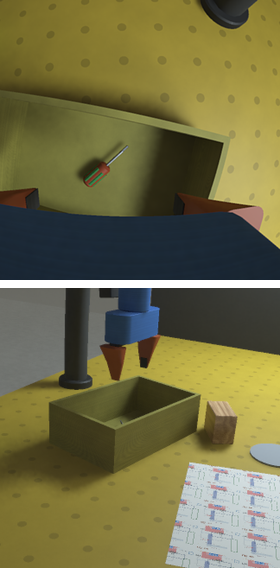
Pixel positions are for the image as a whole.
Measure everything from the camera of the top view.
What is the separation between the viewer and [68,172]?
26.3cm

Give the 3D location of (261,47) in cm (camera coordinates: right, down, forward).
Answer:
(22.9, -16.6, 27.7)

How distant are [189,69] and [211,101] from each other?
0.190 feet

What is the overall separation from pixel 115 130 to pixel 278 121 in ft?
0.970

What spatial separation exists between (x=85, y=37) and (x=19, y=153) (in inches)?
8.00

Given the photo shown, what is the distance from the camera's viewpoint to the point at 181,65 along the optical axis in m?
0.266

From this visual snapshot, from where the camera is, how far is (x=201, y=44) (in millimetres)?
266

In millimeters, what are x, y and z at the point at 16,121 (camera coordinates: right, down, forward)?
(-167, -26, 221)

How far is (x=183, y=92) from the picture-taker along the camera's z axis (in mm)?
270

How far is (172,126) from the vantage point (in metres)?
0.186

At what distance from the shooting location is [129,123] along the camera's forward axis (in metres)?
0.264

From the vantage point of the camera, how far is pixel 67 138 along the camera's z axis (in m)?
0.258

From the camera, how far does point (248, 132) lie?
0.941 ft

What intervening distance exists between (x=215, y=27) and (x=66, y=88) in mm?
260
